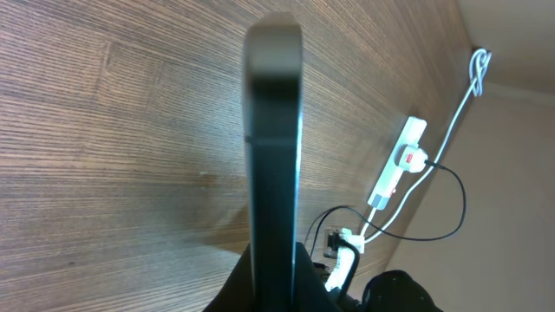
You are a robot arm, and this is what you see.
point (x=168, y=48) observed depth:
21 cm
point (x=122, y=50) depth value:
19 cm
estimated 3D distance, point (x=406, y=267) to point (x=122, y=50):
100 cm
